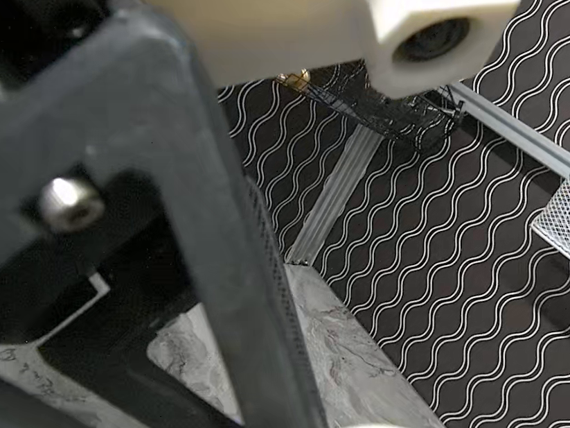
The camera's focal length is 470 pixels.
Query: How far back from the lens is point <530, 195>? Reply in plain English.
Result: The range from the camera to point <530, 195> is 653mm.
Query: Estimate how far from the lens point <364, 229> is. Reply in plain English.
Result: Point <364, 229> lies at roughly 869mm from the camera.
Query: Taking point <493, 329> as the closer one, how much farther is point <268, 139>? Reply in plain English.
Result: Along the optical axis, point <268, 139> is offset behind point <493, 329> by 113mm.
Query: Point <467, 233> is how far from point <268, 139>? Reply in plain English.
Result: A straight line from point <268, 139> to point <467, 233> would be 349mm long.
